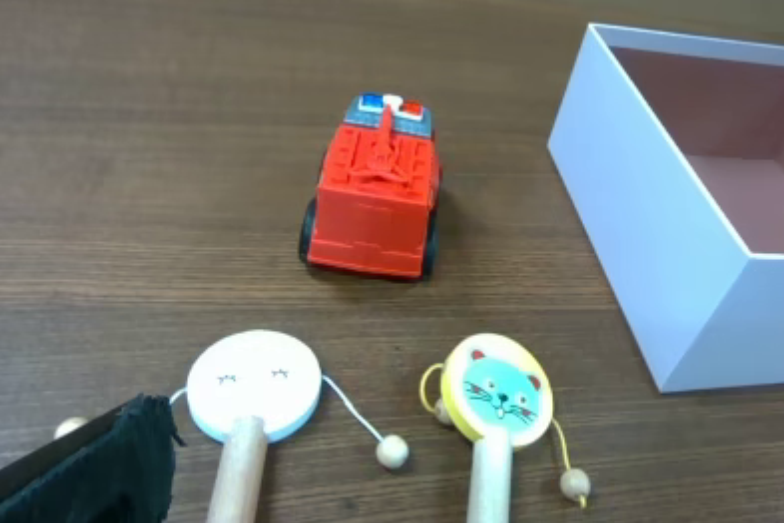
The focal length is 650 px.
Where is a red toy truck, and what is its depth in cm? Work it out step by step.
Position in the image: (370, 230)
Edge pixels: (363, 273), (390, 97)
Span in the image = √((390 - 363)² + (273 - 97)²) = 178 px
Real span ≈ 8.2 cm
Distance = focal length · real span / span in the image = 650 · 8.2 / 178 = 29.9 cm
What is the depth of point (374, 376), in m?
0.28
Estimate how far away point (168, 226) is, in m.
0.32
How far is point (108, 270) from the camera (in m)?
0.29
